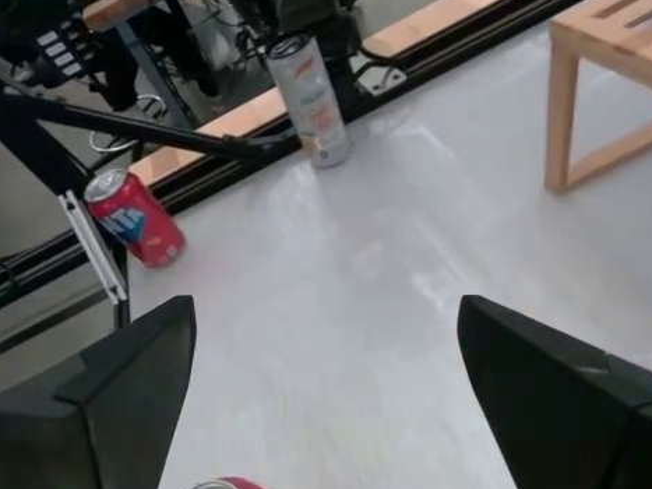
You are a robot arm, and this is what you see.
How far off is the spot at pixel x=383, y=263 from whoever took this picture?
around 462 millimetres
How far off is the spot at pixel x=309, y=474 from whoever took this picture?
around 355 millimetres
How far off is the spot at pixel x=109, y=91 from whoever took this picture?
around 1895 millimetres
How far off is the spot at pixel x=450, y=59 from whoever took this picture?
around 623 millimetres
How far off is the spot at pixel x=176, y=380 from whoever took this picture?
around 89 millimetres
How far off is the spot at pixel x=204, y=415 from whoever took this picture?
around 415 millimetres
